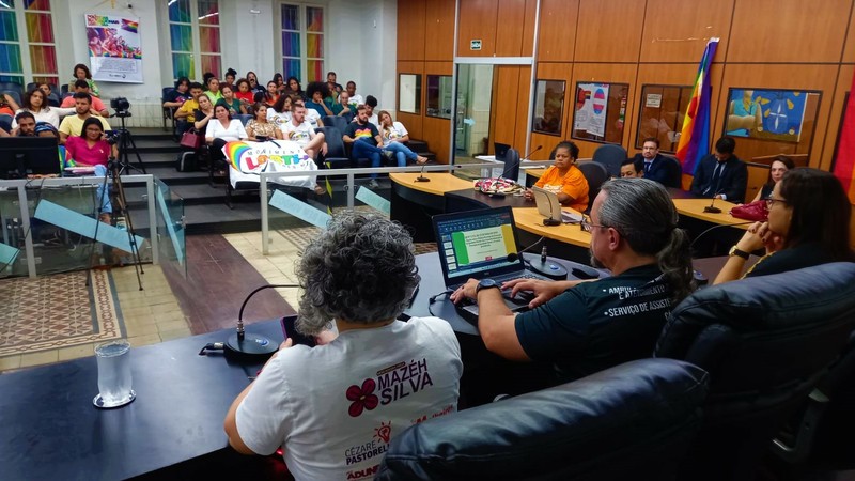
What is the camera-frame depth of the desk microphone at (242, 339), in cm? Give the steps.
Edge pixels: (298, 284), (232, 362)
True size across the line of sight: about 30.3 cm
Apparent size = sqrt((298 - 232)^2 + (362 - 284)^2) = 102 px
Focal length: about 580 px
Depth = focal length * true size / apparent size = 580 * 30.3 / 102 = 172.3 cm
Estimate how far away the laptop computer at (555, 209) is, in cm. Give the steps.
Edge pixels: (531, 188), (577, 222)
True size across the line of sight: about 37.5 cm
Apparent size = sqrt((577 - 531)^2 + (222 - 188)^2) = 57 px
Depth = focal length * true size / apparent size = 580 * 37.5 / 57 = 381.6 cm
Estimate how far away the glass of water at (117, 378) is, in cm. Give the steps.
Edge pixels: (108, 342), (115, 408)
True size across the line of sight: about 16.5 cm
Apparent size = sqrt((115 - 108)^2 + (408 - 342)^2) = 66 px
Depth = focal length * true size / apparent size = 580 * 16.5 / 66 = 145.0 cm
